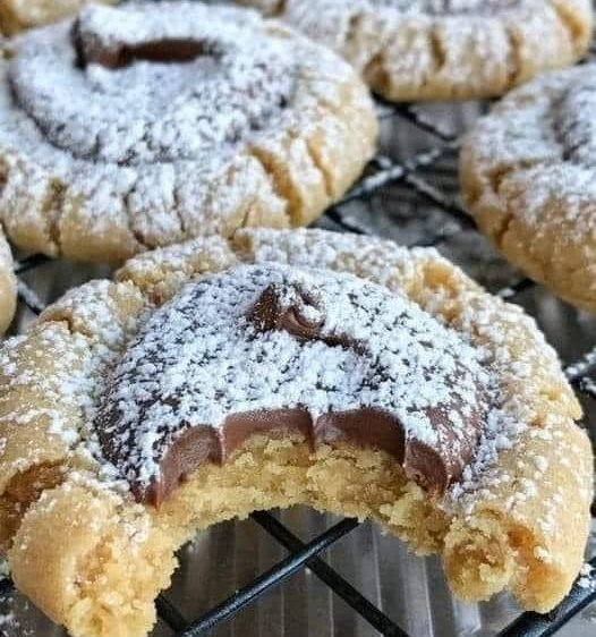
Input: From where this photo was taken, how far away is the spot at pixel (43, 328), in centimeters? No need to be exact. Answer in JSON.
Output: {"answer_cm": 21}
Input: Range to the chocolate filling at (297, 418), in centimeters? No need to be exact. Answer in JSON.
Output: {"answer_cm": 20}
Input: Is the spot at pixel (269, 253) at less than 10 cm from the camera? Answer in JSON.
Output: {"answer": false}
Input: Need the closer of the spot at pixel (213, 319) and the spot at pixel (580, 129) to the camera. Answer in JSON.
Output: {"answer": "spot at pixel (213, 319)"}
